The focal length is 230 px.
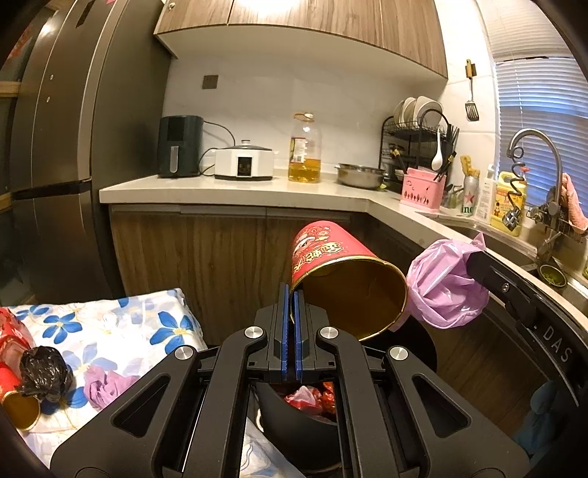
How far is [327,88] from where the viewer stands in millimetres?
1086

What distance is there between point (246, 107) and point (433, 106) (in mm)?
987

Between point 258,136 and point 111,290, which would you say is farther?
point 258,136

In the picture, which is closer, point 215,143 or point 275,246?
point 275,246

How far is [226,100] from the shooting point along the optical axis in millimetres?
1041

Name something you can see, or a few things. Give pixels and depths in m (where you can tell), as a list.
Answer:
- purple bag (101,388)
- black trash bin (294,423)
- black bag (46,373)
- red paper cup (331,254): 0.119 m
- floral cloth (110,331): 0.256 m

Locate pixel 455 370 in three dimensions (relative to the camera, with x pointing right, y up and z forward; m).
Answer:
(0.328, -0.274, 0.295)

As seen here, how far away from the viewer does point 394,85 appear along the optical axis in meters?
1.101

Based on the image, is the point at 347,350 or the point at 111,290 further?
the point at 111,290

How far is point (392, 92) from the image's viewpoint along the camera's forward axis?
1.120m

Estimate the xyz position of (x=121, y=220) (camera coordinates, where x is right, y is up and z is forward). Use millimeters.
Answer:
(-624, 50, 648)

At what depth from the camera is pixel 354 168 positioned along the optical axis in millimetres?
1040

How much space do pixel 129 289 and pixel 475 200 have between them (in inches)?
60.43

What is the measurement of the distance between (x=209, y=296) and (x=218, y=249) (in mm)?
206

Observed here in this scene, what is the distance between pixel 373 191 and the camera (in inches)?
40.25

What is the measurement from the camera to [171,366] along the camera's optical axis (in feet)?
0.186

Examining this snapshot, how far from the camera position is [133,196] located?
24.27 inches

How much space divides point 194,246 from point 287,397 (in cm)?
56.5
